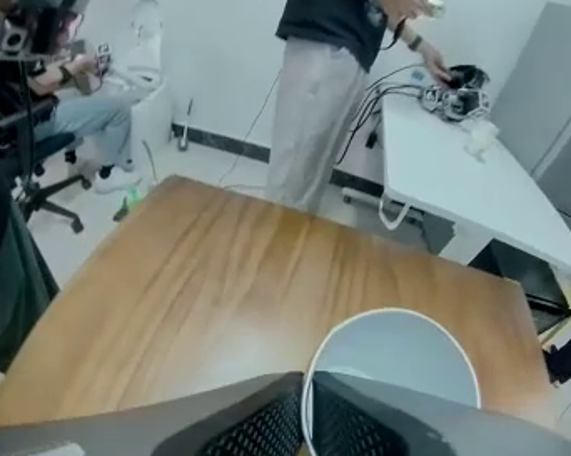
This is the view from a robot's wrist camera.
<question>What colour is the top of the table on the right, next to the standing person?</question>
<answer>The top of that table is white.</answer>
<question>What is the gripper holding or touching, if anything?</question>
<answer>The gripper's fingers are at the rim of a round, pale cup-like container.</answer>
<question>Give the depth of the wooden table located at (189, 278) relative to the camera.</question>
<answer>About 9.9 inches.</answer>
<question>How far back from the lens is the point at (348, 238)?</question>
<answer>About 12.8 inches.</answer>
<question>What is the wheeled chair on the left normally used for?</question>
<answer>It is normally used for sitting on, such as at a desk.</answer>
